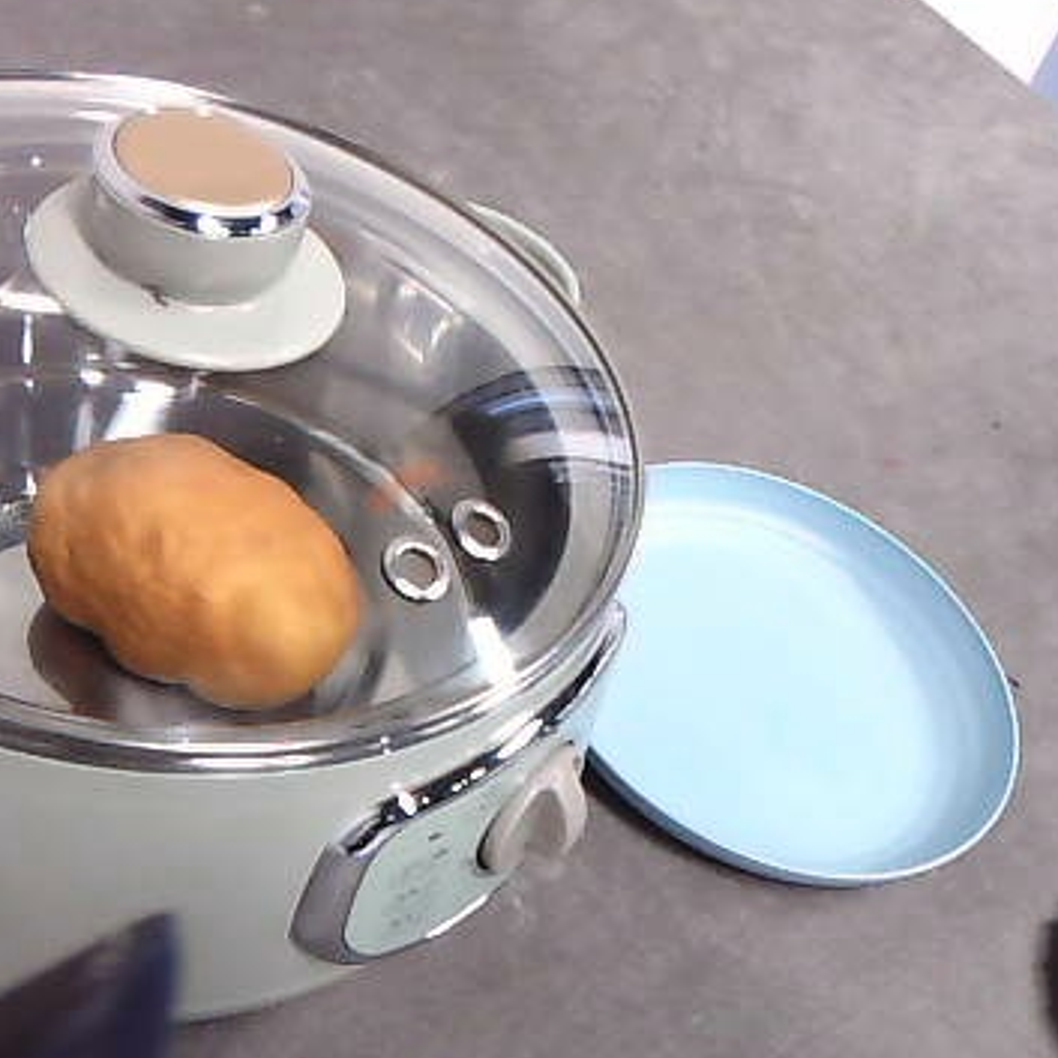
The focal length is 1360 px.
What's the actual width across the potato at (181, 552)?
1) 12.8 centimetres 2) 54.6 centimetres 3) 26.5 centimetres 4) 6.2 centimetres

4) 6.2 centimetres

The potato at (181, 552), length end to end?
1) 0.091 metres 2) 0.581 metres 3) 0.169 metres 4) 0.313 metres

1) 0.091 metres

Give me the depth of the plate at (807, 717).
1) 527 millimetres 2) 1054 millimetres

1) 527 millimetres

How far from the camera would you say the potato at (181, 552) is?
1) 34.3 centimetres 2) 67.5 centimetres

1) 34.3 centimetres

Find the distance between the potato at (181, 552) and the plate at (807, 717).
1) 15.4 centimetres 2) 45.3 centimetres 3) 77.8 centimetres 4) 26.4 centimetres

4) 26.4 centimetres

